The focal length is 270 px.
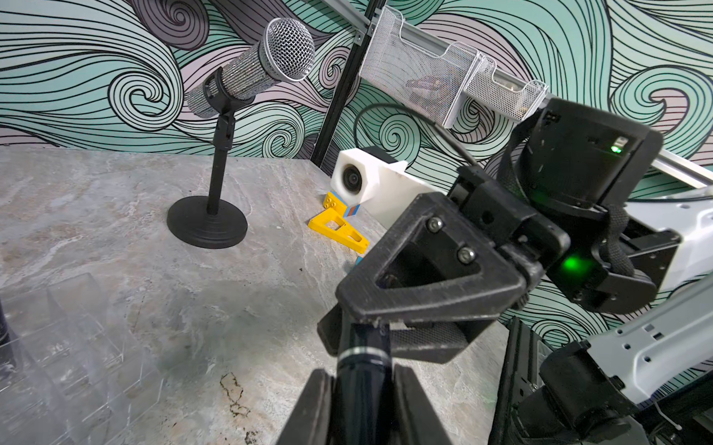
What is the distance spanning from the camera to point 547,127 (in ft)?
0.47

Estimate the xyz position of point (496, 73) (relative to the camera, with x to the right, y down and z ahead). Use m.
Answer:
(0.285, -0.284, 0.549)

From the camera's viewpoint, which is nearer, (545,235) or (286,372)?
(545,235)

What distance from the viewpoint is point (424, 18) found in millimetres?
669

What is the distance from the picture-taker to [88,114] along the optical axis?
0.46 m

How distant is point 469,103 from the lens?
2.092 ft

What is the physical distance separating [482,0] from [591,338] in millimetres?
648

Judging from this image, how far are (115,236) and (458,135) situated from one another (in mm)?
680

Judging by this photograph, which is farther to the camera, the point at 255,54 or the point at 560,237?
the point at 255,54

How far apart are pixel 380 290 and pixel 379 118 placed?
0.75 meters

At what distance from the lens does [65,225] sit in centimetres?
33.1

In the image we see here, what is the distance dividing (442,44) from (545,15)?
19.9cm

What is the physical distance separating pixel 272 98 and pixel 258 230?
368mm

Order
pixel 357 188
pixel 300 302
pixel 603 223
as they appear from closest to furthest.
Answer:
1. pixel 603 223
2. pixel 357 188
3. pixel 300 302

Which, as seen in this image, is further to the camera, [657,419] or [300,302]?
[657,419]

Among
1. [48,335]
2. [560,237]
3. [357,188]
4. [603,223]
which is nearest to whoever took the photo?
[560,237]

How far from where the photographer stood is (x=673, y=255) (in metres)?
0.17

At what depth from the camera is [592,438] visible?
1.007 ft

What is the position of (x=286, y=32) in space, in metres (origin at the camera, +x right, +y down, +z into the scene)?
(-0.065, -0.167, 0.257)

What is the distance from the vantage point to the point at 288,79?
0.27 meters

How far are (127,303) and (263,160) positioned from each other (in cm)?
47.1

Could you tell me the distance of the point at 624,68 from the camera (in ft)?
1.59

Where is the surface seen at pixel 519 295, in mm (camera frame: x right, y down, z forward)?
(69, 29, 112)
